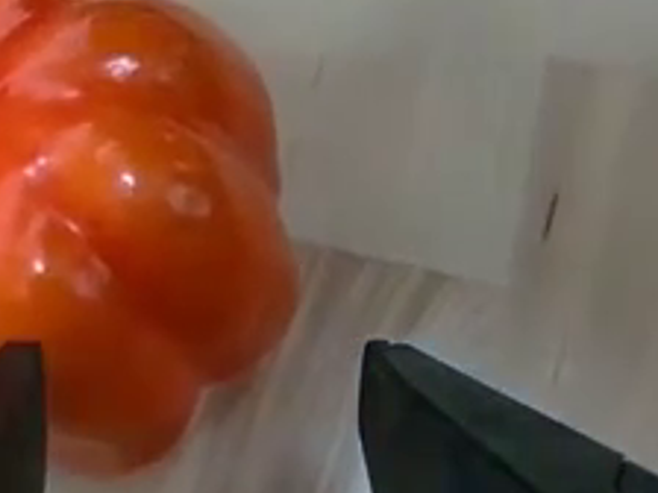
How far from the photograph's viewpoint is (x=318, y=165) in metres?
0.185

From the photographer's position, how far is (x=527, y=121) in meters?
0.190

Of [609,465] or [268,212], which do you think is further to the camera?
[268,212]

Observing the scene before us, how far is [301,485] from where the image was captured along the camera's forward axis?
16.4 cm

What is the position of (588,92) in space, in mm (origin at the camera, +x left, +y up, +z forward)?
(-47, 29, 192)

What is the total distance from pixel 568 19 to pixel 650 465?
8.5 centimetres

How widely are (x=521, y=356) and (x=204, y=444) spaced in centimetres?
5.6

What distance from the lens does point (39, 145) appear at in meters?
0.114

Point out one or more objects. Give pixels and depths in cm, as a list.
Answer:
- tomato [39, 221]: 11.0 cm

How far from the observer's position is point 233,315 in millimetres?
125

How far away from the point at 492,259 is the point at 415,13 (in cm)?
5.3

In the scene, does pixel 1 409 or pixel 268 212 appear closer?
pixel 1 409

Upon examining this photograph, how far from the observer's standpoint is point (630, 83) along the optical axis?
0.193 meters

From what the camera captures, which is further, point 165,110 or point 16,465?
point 165,110

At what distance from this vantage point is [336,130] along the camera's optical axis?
188mm

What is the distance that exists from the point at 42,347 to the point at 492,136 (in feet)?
0.348

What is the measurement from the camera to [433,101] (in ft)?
0.626

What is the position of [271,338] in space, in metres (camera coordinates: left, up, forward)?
(0.009, -0.013, 0.137)
